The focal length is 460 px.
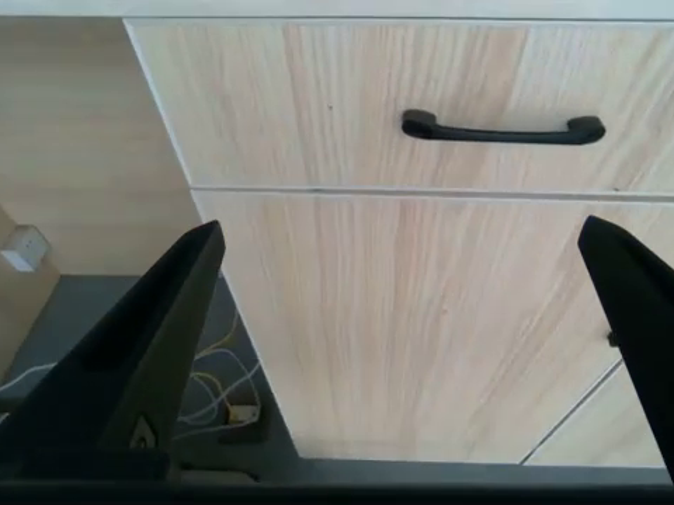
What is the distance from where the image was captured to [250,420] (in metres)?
1.17

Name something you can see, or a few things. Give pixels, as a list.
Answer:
- drawer handle (503, 132)

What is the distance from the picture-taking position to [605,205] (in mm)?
386

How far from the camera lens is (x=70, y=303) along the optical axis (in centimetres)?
134.7

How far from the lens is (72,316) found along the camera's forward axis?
132.9 cm

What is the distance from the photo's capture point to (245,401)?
1195 mm

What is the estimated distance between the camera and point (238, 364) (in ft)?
4.08

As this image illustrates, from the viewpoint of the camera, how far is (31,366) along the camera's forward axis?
1.25 m
